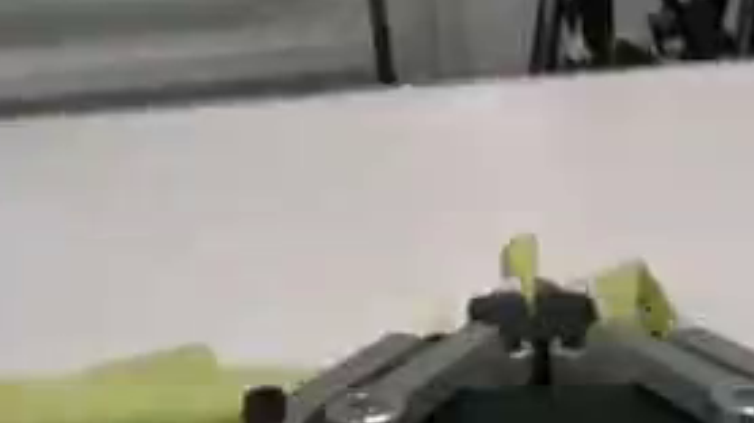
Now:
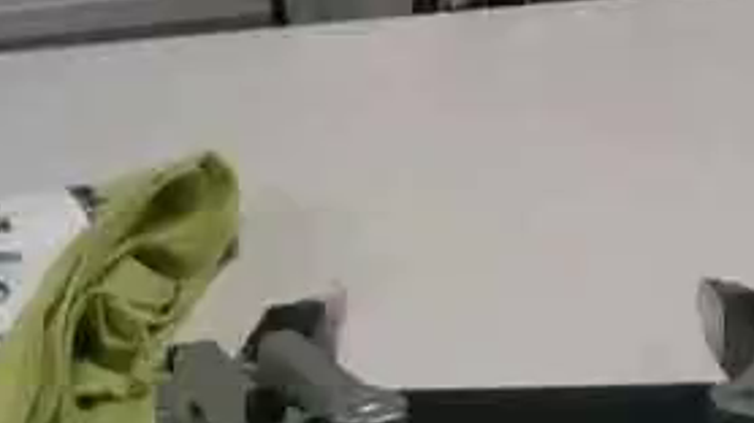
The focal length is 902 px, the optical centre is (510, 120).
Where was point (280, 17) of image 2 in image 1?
[386, 71]
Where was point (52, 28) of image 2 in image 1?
[157, 81]
